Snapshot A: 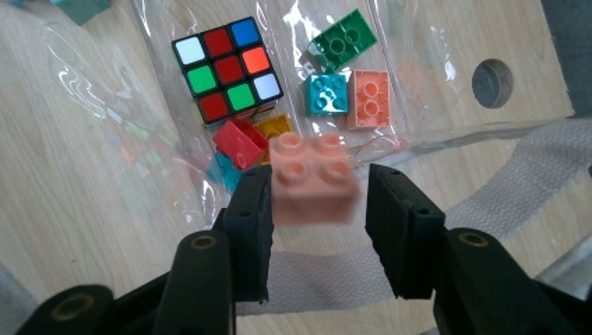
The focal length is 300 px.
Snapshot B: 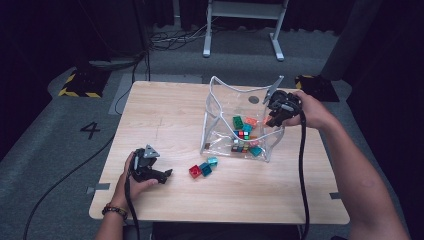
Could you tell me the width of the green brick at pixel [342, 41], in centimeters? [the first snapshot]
roughly 3.2 cm
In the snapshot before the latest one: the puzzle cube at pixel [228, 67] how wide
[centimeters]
Roughly 5.3 cm.
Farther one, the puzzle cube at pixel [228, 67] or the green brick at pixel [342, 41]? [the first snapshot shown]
The green brick sits farther back.
